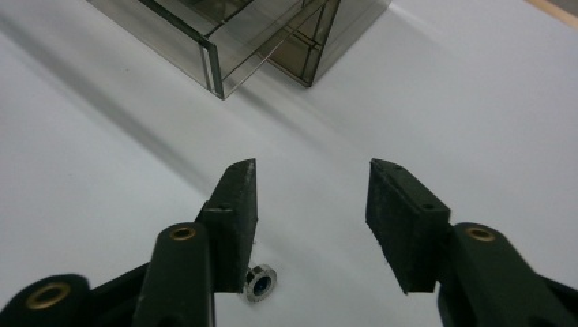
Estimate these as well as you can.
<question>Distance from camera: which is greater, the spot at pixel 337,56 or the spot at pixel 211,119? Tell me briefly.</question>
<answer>The more distant is the spot at pixel 337,56.</answer>
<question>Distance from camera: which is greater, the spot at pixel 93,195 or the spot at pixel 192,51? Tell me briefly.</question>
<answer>The more distant is the spot at pixel 93,195.</answer>
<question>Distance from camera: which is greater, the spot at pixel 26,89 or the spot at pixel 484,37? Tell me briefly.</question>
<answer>The more distant is the spot at pixel 484,37.</answer>
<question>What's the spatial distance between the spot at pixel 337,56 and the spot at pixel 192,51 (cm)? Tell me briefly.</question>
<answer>It's about 14.3 cm.</answer>
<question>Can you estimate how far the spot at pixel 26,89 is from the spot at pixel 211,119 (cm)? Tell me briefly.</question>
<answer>Close to 11.2 cm.</answer>
